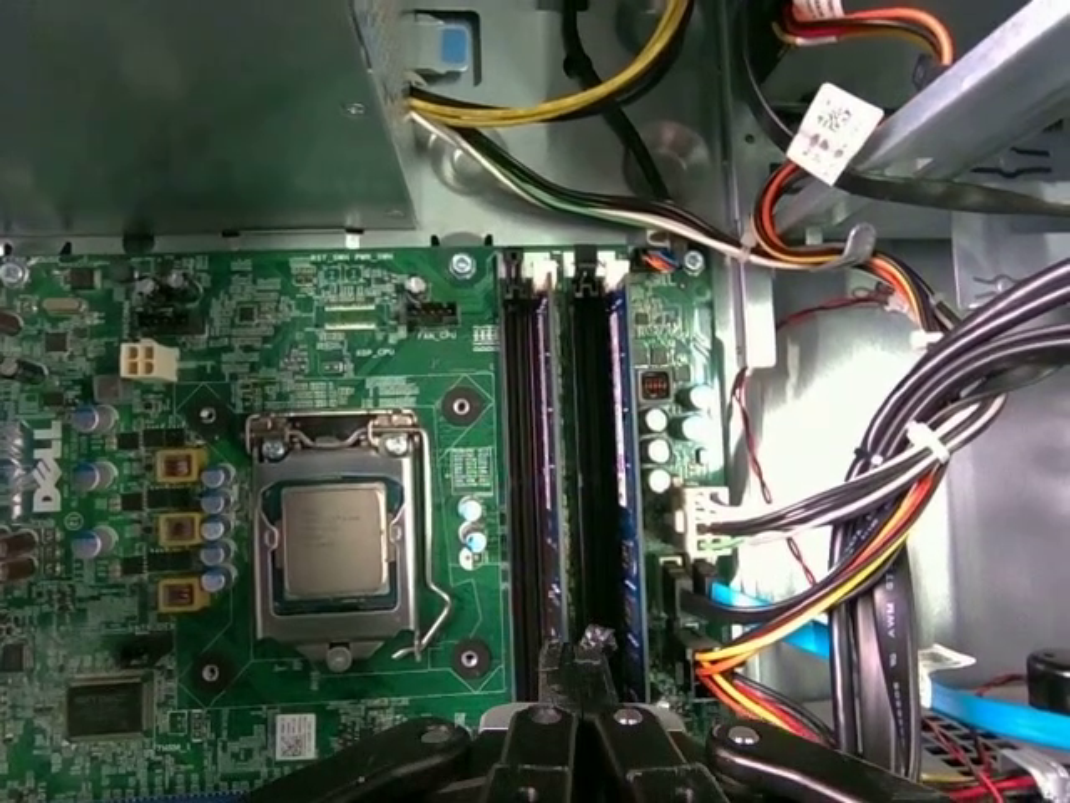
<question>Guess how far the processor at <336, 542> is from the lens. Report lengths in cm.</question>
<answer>19.1</answer>
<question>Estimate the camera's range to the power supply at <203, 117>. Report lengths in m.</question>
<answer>0.139</answer>
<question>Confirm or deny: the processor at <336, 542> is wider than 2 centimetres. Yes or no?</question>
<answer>yes</answer>
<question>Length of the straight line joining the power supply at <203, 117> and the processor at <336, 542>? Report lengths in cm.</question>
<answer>11.4</answer>
